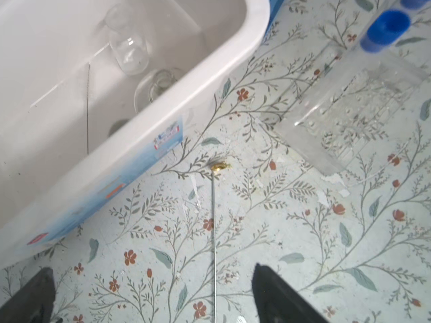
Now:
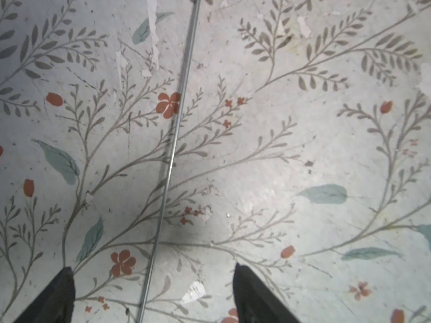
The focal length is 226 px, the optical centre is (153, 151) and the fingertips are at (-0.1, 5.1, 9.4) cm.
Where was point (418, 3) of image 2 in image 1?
[305, 167]
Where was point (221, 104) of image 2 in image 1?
[232, 220]
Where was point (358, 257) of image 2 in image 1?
[321, 291]
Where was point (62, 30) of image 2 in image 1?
[158, 198]
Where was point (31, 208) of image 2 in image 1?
[151, 283]
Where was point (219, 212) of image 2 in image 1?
[243, 274]
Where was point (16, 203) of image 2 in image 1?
[143, 281]
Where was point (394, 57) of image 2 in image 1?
[303, 190]
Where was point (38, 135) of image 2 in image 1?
[152, 246]
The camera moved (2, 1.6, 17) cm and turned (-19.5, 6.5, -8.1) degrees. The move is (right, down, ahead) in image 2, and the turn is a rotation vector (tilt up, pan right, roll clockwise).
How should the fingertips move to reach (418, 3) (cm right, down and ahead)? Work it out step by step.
Same point in image 1: (305, 167)
Lens distortion: small
Corrected for the turn = (305, 167) rotated by (19.5, -6.5, 8.1) degrees = (274, 109)
Shift in x = 274 - 418 = -144 px
Pixels from centre = 274 - 153 = 121 px
Depth = (focal length * move right - pixels from centre * move ahead) / shift = (226 * 2 - 121 * 17) / (-144) = (452 - 2057) / (-144) = -1605 / (-144) = 11.1 cm
Right of the camera: about 13.1 cm
Down from the camera: about -6.8 cm
From the fingertips = (right, down, depth) - fingertips = (13.1, -6.8, 11.1) - (-0.1, 5.1, 9.4) = (13.2, -11.9, 1.7) cm
Is that point where the fingertips would close? no
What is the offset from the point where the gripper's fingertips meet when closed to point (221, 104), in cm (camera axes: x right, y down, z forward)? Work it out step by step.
Same point in image 1: (232, 220)
Lens distortion: small, but non-square pixels can throw off triangulation
Estimated depth: about 11.9 cm
Right of the camera: about 3.6 cm
Down from the camera: about -2.3 cm
From the fingertips = (right, down, depth) - fingertips = (3.6, -2.3, 11.9) - (-0.1, 5.1, 9.4) = (3.7, -7.4, 2.5) cm
Is that point where the fingertips would close? no
